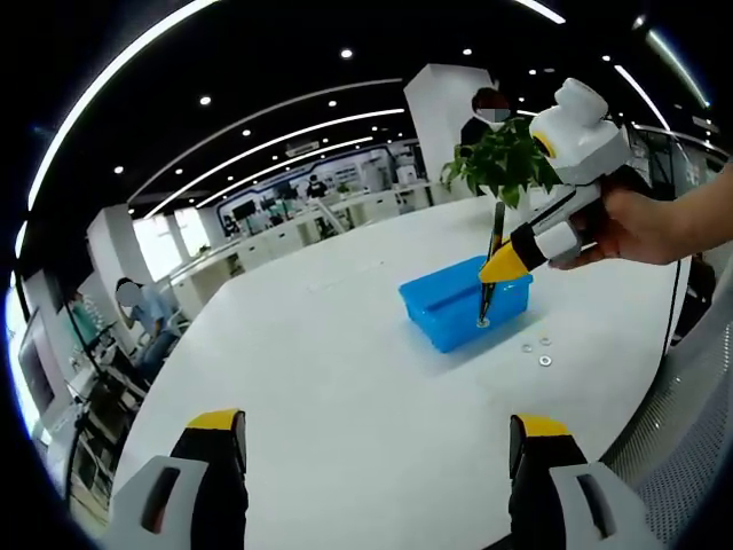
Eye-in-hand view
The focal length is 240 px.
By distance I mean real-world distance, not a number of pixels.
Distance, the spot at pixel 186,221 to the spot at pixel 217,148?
226.1cm.

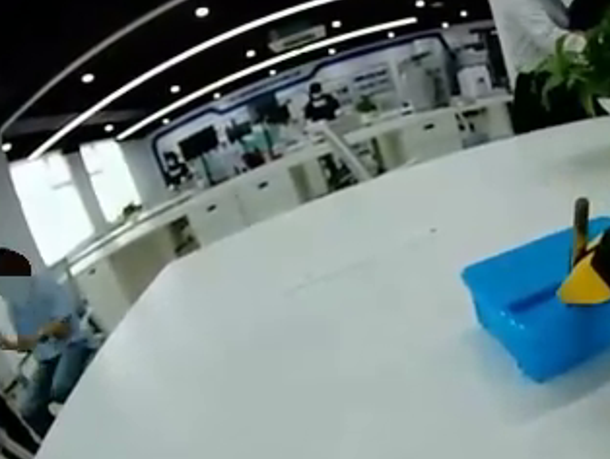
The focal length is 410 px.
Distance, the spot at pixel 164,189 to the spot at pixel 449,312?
601.7cm.

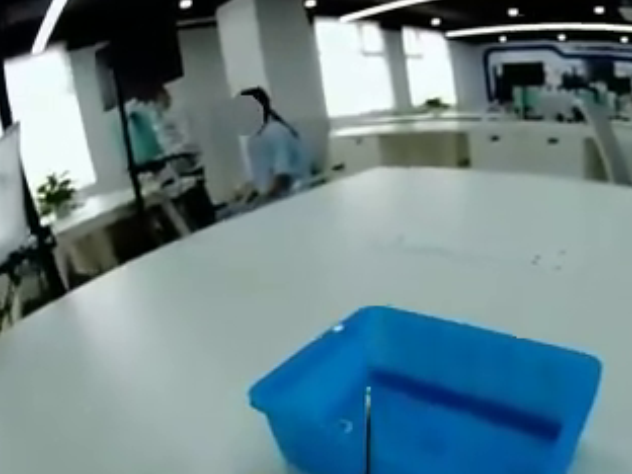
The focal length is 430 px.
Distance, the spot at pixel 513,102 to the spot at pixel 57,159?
527.7cm.

